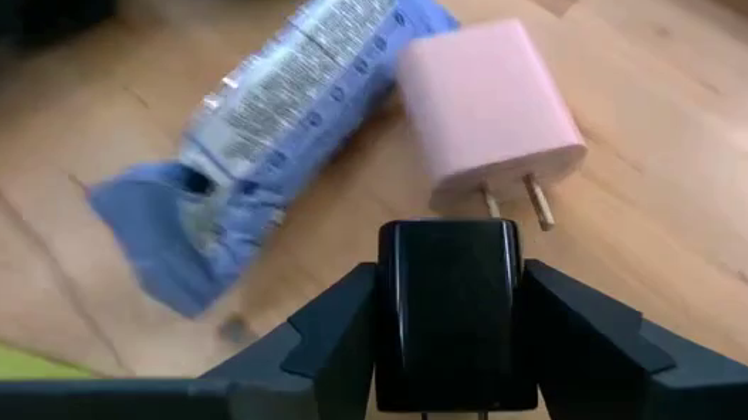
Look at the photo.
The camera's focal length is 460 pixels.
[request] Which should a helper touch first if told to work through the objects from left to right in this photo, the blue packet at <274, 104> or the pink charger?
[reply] The blue packet
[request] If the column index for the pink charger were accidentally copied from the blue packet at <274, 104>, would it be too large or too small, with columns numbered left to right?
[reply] Too small
